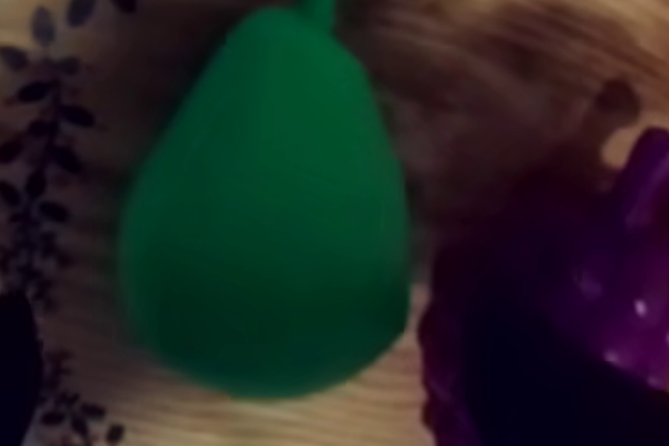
<question>If this photo were mirrored left-to-right, would the pear appear on the right or left of the grapes at pixel (628, 284)?</question>
<answer>Right.</answer>
<question>If a robot asked for the leftmost of the grapes at pixel (628, 284) and the pear picked the grapes at pixel (628, 284), did it make a mistake?</question>
<answer>Yes.</answer>
